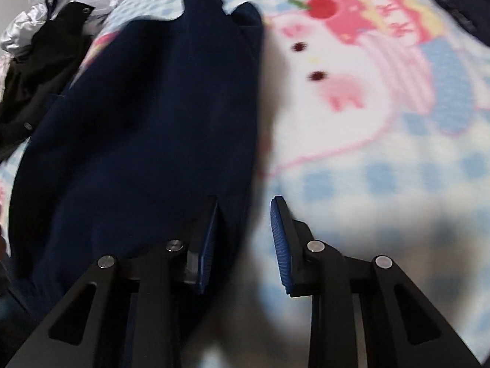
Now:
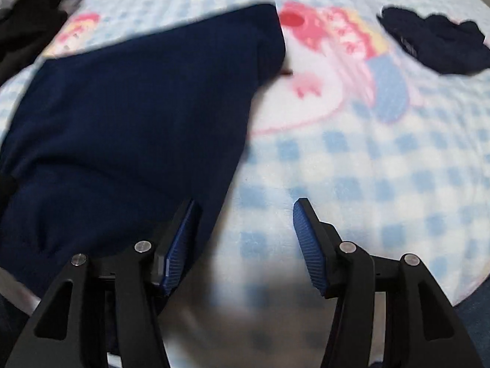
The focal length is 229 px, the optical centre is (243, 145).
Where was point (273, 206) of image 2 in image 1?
hidden
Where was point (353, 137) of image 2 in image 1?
[408, 163]
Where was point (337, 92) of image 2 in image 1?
[388, 97]
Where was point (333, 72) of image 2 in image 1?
[381, 68]
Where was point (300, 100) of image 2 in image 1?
[341, 114]
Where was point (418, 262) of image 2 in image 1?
on the gripper
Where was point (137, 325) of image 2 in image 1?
on the gripper
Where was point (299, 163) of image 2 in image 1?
[337, 206]
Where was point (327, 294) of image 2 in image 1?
on the gripper
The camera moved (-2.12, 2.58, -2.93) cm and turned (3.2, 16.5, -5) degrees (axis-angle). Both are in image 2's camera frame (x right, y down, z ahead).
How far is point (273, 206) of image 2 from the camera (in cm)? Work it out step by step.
In image 1: hidden, so can't triangulate
Estimated depth ≈ 12.3 cm
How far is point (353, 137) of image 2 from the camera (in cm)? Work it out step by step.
In image 1: (408, 163)
Lens distortion: too large to triangulate
Estimated depth ≈ 13.7 cm
